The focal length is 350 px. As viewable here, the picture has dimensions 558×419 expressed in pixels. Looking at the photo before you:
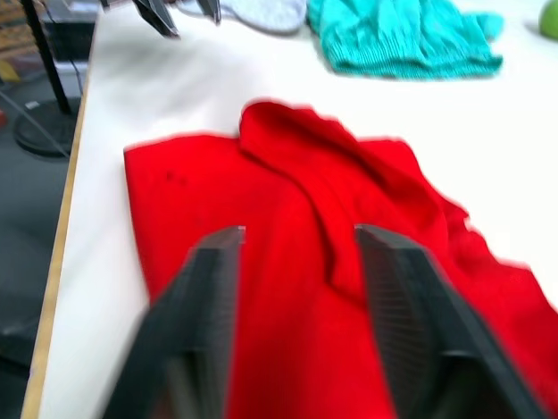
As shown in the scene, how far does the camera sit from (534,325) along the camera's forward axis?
17.1 cm

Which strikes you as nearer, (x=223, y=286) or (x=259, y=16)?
(x=223, y=286)

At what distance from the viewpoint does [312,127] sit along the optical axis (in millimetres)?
251

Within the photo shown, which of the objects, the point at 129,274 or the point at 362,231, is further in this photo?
the point at 129,274

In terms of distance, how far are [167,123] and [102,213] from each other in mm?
101

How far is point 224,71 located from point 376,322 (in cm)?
32.6

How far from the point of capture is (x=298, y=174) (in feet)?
0.740

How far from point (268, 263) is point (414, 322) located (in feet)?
0.370

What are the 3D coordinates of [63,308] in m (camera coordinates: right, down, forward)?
(-0.098, 0.045, 0.158)

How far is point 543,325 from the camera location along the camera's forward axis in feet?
0.572

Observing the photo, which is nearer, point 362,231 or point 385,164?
point 362,231

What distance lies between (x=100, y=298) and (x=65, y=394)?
42 millimetres

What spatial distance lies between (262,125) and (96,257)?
0.141 m

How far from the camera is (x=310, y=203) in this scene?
20.9cm

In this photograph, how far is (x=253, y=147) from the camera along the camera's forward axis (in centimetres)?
24.2

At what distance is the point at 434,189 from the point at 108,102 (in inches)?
10.13

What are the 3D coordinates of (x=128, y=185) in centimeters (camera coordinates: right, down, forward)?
(-8.8, -1.4, 20.4)

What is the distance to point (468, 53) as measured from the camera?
430mm

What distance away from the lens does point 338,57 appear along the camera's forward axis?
376 millimetres

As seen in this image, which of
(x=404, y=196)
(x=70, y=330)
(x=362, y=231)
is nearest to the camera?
(x=362, y=231)

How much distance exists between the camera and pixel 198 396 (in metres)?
0.061

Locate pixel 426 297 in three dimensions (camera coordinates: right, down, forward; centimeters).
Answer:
(2.7, 1.6, 6.3)

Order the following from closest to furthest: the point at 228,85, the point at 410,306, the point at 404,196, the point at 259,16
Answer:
the point at 410,306 → the point at 404,196 → the point at 228,85 → the point at 259,16
